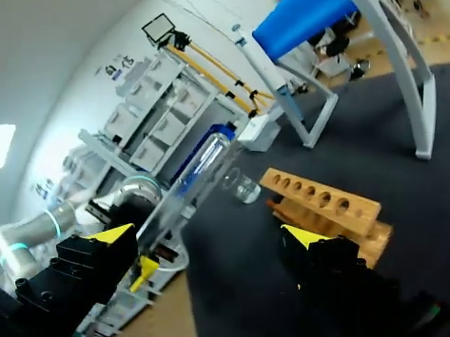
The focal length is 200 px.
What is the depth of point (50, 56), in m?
1.44
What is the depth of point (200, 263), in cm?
50.6
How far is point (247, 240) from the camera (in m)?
0.41
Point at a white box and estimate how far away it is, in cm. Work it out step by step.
Location: (148, 154)
Endpoints: (140, 166), (155, 144)
Size in pixels = sqrt((155 - 140)**2 + (166 - 144)**2) = 27 px
True size ~ 25.2 cm
Depth = focal length * true size / size in pixels = 200 * 25.2 / 27 = 186.7 cm
